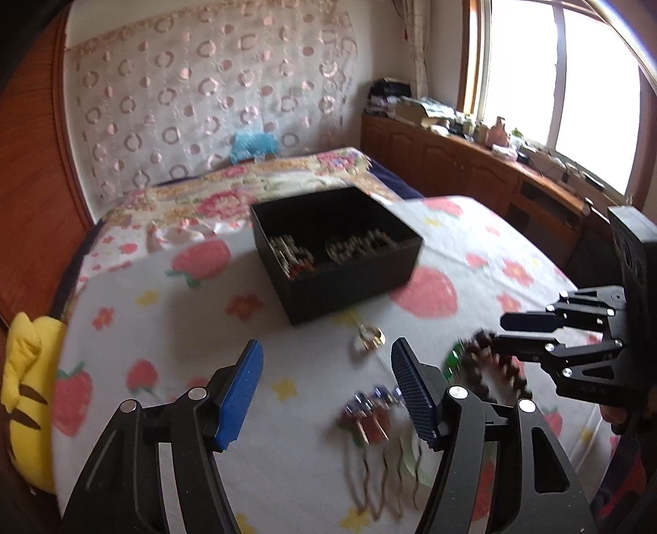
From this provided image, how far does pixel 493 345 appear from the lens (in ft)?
0.527

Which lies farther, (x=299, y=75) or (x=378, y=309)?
(x=299, y=75)

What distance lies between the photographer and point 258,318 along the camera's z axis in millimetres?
213

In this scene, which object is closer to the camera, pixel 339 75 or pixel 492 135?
pixel 492 135

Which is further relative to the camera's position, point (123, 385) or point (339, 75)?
point (339, 75)

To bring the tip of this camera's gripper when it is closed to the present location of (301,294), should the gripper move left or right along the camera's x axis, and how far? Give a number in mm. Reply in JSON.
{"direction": "left", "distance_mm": 19}

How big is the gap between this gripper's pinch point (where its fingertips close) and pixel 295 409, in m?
0.065

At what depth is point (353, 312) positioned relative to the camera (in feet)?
0.727

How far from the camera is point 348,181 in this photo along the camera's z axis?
3.741 ft

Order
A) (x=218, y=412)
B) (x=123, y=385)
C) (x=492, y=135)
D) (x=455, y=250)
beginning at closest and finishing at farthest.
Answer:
(x=218, y=412), (x=123, y=385), (x=455, y=250), (x=492, y=135)

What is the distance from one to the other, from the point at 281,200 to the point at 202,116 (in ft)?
6.063

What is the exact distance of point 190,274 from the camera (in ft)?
0.824

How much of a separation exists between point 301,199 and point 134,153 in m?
1.983

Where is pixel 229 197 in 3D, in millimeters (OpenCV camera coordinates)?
(-432, -360, 1010)

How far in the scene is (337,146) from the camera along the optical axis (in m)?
2.026

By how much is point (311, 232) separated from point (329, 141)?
2023mm

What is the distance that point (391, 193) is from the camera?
1.057 metres

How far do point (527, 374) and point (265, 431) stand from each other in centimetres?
22.9

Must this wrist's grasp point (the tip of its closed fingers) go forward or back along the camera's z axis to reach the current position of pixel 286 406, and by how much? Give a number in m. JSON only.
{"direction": "forward", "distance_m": 0.028}

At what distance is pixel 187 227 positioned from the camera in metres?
0.764

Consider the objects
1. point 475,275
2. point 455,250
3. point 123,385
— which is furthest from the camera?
point 455,250

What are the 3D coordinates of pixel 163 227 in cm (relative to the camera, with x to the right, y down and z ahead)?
(-62.4, -19.5, 79.7)

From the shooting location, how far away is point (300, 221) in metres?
0.283

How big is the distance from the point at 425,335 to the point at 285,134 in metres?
2.057

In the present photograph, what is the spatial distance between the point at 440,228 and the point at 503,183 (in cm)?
111.6

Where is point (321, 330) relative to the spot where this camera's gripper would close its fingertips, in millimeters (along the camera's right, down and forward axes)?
(-5, 8, 77)

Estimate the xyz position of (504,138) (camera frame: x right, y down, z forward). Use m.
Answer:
(1.093, -0.874, 1.095)
